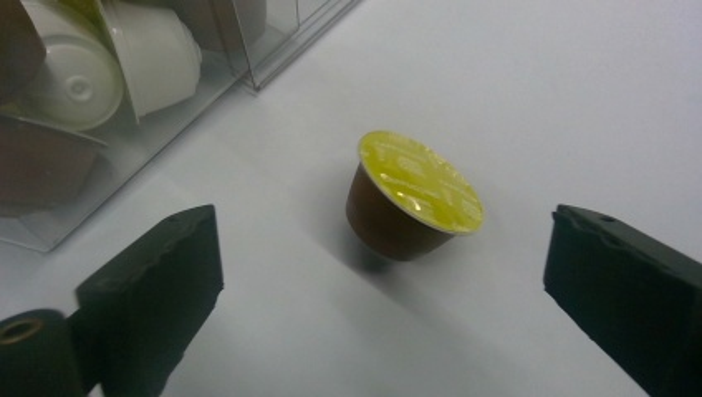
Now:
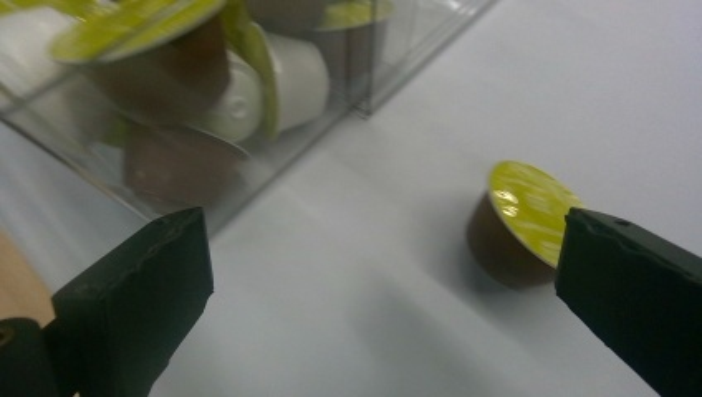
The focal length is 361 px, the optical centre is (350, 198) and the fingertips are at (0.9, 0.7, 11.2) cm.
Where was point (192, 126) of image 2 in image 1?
[12, 115]
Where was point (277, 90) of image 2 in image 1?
[122, 67]
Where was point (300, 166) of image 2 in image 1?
[179, 149]
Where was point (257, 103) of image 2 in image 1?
[110, 82]
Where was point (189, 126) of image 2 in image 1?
[8, 115]
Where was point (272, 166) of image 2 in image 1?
[146, 150]
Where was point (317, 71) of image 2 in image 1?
[176, 44]
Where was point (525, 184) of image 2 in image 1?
[397, 149]
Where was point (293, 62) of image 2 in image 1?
[143, 33]
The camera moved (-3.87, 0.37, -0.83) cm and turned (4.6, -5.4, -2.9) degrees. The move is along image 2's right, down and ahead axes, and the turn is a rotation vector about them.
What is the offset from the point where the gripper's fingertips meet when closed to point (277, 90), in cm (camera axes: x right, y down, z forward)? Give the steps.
In image 1: (122, 67)
Lens distortion: small
Without the rotation = (122, 67) rotated by (-4.6, 5.4, 2.9) degrees = (178, 95)
Shift in x = 178 - 277 = -99 px
Pixels from centre = 178 - 350 = -172 px
Depth = (focal length × move right - pixels from centre × move ahead) / shift = (361 × (-3.87) - (-172) × (-0.83)) / (-99) = (-1397.07 - 142.76) / (-99) = -1539.83 / (-99) = 15.6 cm
Right of the camera = (x - centre x) × depth / focal length = (277 - 350) × 15.6 / 361 = -3.2 cm
Down from the camera = (y - centre y) × depth / focal length = (90 - 198) × 15.6 / 361 = -4.7 cm
Offset = (right, down, depth) - fingertips = (-3.2, -4.7, 15.6) - (0.9, 0.7, 11.2) = (-4.1, -5.4, 4.4) cm
Between the fingers? no
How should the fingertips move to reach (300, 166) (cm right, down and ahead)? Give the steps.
In image 1: (179, 149)
Lens distortion: small
Without the rotation = (179, 149) rotated by (-4.6, 5.4, 2.9) degrees = (222, 172)
Shift in x = 222 - 300 = -78 px
Pixels from centre = 222 - 350 = -128 px
Depth = (focal length × move right - pixels from centre × move ahead) / shift = (361 × (-3.87) - (-128) × (-0.83)) / (-78) = (-1397.07 - 106.24) / (-78) = -1503.31 / (-78) = 19.3 cm
Right of the camera = (x - centre x) × depth / focal length = (300 - 350) × 19.3 / 361 = -2.7 cm
Down from the camera = (y - centre y) × depth / focal length = (166 - 198) × 19.3 / 361 = -1.7 cm
Offset = (right, down, depth) - fingertips = (-2.7, -1.7, 19.3) - (0.9, 0.7, 11.2) = (-3.6, -2.4, 8.1) cm
Between the fingers? no
